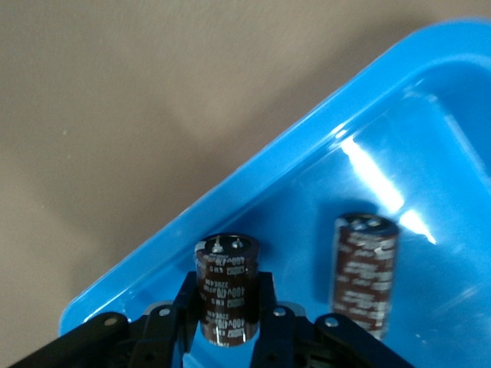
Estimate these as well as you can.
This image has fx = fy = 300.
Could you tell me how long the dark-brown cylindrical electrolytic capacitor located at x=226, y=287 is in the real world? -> 5.2 centimeters
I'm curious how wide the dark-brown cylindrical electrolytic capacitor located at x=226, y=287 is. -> 2.7 centimeters
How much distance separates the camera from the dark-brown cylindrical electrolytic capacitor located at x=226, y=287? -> 12.9 centimeters
